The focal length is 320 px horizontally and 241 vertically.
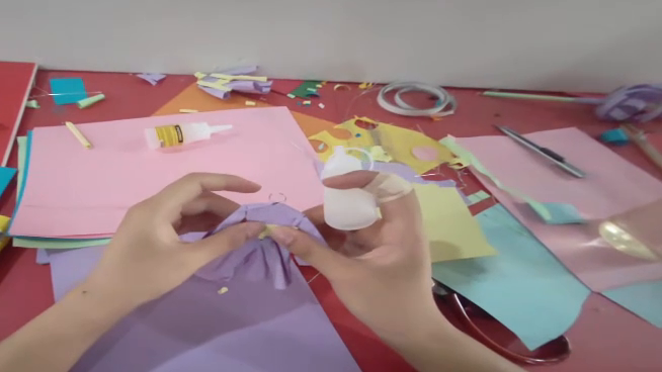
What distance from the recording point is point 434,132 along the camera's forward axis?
0.522m

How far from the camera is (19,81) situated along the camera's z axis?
34.6 centimetres

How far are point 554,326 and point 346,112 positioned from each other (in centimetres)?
37.5

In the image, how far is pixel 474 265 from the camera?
0.348 m

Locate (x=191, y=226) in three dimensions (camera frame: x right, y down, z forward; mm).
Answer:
(-101, 38, 227)

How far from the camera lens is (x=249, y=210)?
20.7 cm

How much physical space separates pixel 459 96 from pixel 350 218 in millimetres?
468

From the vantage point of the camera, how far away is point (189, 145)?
1.170 feet

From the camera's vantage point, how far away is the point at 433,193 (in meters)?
0.372

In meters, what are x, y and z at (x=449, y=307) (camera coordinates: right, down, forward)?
(0.096, 0.135, 0.299)

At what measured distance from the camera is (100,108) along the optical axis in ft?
1.210

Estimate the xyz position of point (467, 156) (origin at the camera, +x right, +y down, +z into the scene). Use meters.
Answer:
(0.149, -0.039, 0.490)

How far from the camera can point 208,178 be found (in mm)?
191

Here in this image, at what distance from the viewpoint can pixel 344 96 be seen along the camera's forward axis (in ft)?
1.751

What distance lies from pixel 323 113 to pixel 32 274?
43.0 cm

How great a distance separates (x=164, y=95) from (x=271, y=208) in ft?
1.099
